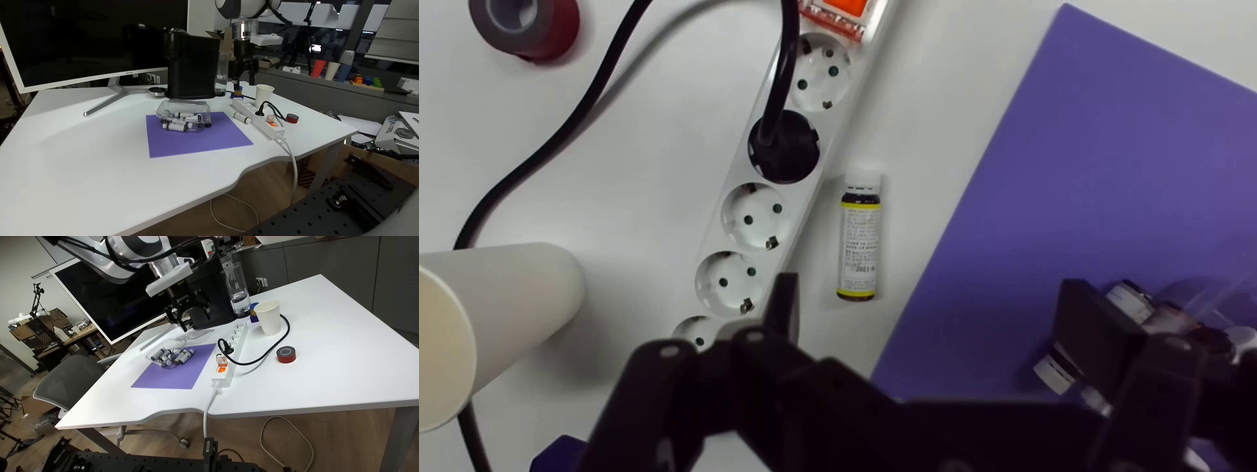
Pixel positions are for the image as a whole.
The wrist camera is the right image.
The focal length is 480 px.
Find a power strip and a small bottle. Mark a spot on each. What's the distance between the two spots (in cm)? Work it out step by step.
Power strip: pixel (753, 217), depth ≈ 28.9 cm
Small bottle: pixel (859, 244), depth ≈ 28.5 cm
Gap in the image plane ≈ 6.6 cm
Depth gap = 28.9 − 28.5 = 0.4 cm
Straight-line distance = √(gap in the image plane² + depth gap²) = √(6.6² + 0.4²) = 6.6 cm
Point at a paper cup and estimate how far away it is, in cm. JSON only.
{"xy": [504, 308], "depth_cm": 24.8}
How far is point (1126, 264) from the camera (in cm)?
29.5
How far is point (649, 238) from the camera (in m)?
0.319
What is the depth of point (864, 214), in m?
0.282
